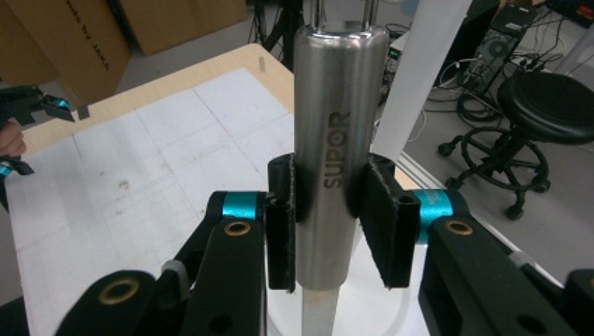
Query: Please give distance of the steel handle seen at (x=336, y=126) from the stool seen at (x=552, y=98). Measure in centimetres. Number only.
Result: 116
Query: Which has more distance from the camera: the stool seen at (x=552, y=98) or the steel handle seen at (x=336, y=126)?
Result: stool
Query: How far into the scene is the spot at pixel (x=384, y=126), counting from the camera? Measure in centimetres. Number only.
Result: 17
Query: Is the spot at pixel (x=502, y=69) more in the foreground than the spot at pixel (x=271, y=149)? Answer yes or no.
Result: no
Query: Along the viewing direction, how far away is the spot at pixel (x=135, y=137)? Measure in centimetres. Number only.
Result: 59
